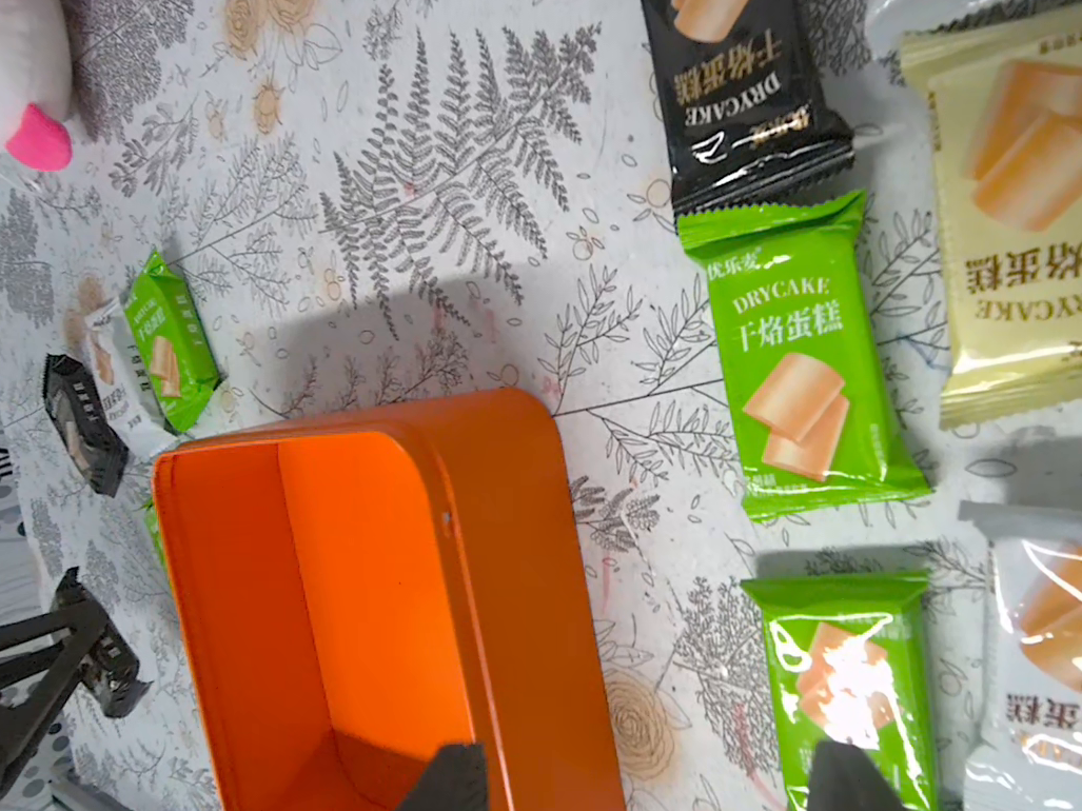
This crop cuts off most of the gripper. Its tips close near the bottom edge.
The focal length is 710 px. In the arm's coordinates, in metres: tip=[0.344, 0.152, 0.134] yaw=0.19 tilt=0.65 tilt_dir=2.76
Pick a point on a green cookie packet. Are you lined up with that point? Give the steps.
Green cookie packet: at (168, 332)
Where the gripper would land, going straight down: (884, 526)
Error right in the picture ≈ -0.364 m
Error up in the picture ≈ 0.036 m
Picture right, in the arm's axes = (cos(yaw), sin(yaw)) = (cos(0.19), sin(0.19)) = (0.982, 0.189)
Picture up, in the arm's axes = (-sin(yaw), cos(yaw)) = (-0.189, 0.982)
Move = error right × picture right + error up × picture up = -0.364 × (0.982, 0.189) + 0.036 × (-0.189, 0.982) = (-0.364, -0.033) m
Target = tip + move = (0.344, 0.152) + (-0.364, -0.033) = (-0.020, 0.119) m
Distance to move = √((-0.364)² + (-0.033)²) = 0.365 m
Lined up (within 0.02 m)? 0.365 ≥ 0.02, so no
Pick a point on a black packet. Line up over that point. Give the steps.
Black packet: at (758, 138)
Where the gripper would land, going straight down: (884, 526)
Error right in the picture ≈ -0.031 m
Error up in the picture ≈ 0.095 m
Picture right, in the arm's axes = (cos(yaw), sin(yaw)) = (cos(0.19), sin(0.19)) = (0.982, 0.189)
Picture up, in the arm's axes = (-sin(yaw), cos(yaw)) = (-0.189, 0.982)
Move = error right × picture right + error up × picture up = -0.031 × (0.982, 0.189) + 0.095 × (-0.189, 0.982) = (-0.048, 0.087) m
Target = tip + move = (0.344, 0.152) + (-0.048, 0.087) = (0.296, 0.239) m
Distance to move = √((-0.048)² + 0.087²) = 0.099 m
Already lined up (within 0.02 m)? 0.099 ≥ 0.02, so no
